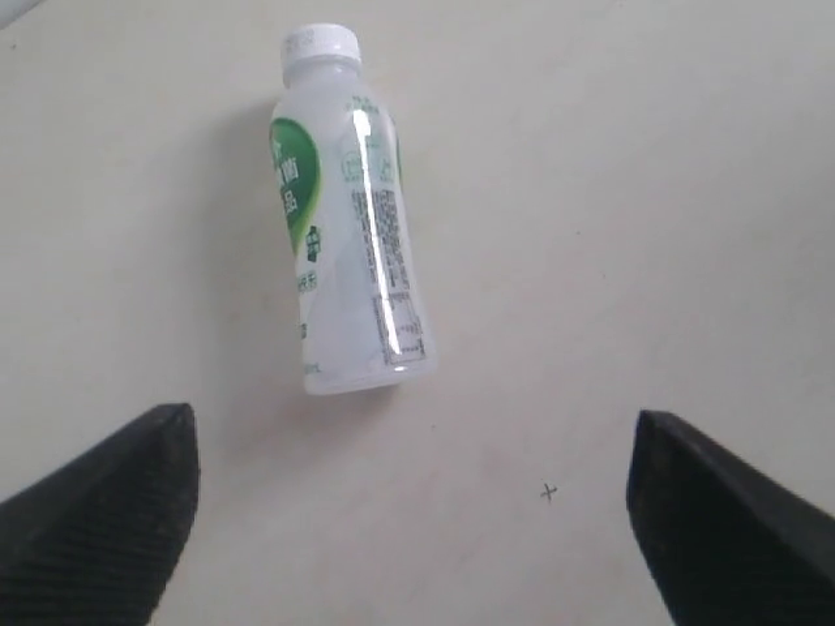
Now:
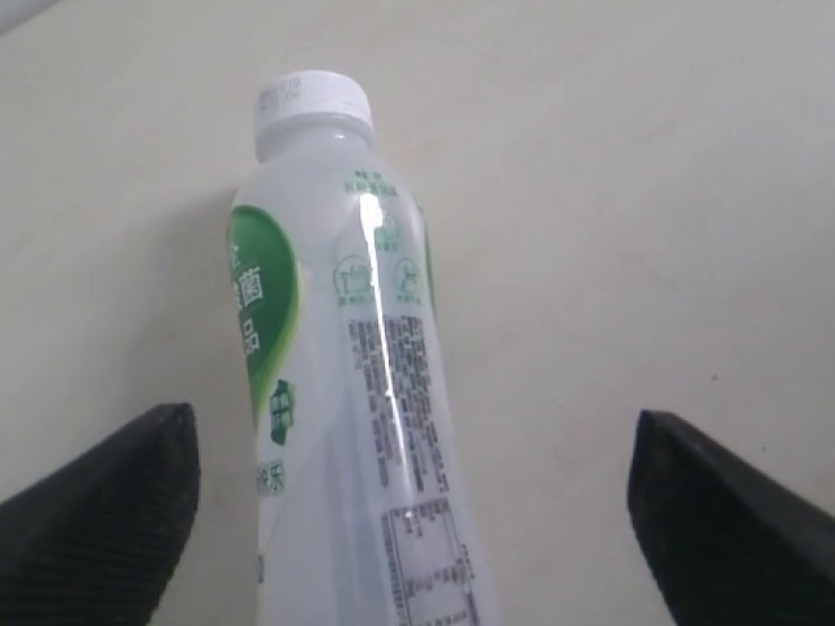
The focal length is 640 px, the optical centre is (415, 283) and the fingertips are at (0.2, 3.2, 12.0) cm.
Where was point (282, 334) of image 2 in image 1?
[312, 199]
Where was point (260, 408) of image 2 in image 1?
[298, 243]
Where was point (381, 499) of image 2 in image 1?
[372, 289]
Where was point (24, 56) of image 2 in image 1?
out of view
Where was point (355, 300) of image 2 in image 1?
[354, 179]
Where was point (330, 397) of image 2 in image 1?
[342, 235]
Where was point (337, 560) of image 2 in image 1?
[348, 319]
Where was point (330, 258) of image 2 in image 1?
[338, 152]
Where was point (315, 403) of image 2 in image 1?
[333, 238]
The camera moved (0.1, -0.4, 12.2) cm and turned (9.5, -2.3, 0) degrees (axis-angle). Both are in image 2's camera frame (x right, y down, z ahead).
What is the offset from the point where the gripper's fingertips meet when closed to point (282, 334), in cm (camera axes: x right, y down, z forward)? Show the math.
In image 1: (312, 199)
Lens distortion: small
Corrected for the turn = (312, 199) rotated by (-9.5, 2.3, 0) degrees = (339, 306)
Parallax in x = 339 − 282 = 57 px
Pixels from centre = 339 − 415 = -76 px
Depth = (focal length × move right − pixels from centre × move ahead) ÷ parallax = (640 × 0.1 − (-76) × 12.2) ÷ 57 = (64 − (-927.2)) ÷ 57 = 991.2 ÷ 57 = 17.4 cm
Right of the camera = (x − centre x) × depth ÷ focal length = (282 − 415) × 17.4 ÷ 640 = -3.6 cm
Down from the camera = (y − centre y) × depth ÷ focal length = (334 − 283) × 17.4 ÷ 640 = 1.4 cm
From the fingertips = (right, down, depth) − fingertips = (-3.6, 1.4, 17.4) − (0.2, 3.2, 12.0) = (-3.8, -1.8, 5.4) cm
Is that point where the fingertips would close? no
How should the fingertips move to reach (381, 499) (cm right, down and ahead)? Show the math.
In image 1: (372, 289)
Lens distortion: small
Corrected for the turn = (372, 289) rotated by (-9.5, 2.3, 0) degrees = (397, 396)
Parallax in y = 396 − 499 = -103 px
Pixels from centre = 396 − 283 = 113 px
Depth = (focal length × move down − pixels from centre × move ahead) ÷ parallax = (640 × (-0.4) − 113 × 12.2) ÷ (-103) = (-256 − 1378.6) ÷ (-103) = -1634.6 ÷ (-103) = 15.9 cm
Right of the camera = (x − centre x) × depth ÷ focal length = (381 − 415) × 15.9 ÷ 640 = -0.8 cm
Down from the camera = (y − centre y) × depth ÷ focal length = (499 − 283) × 15.9 ÷ 640 = 5.4 cm
From the fingertips = (right, down, depth) − fingertips = (-0.8, 5.4, 15.9) − (0.2, 3.2, 12.0) = (-1.0, 2.2, 3.9) cm
Is that point where the fingertips would close? no
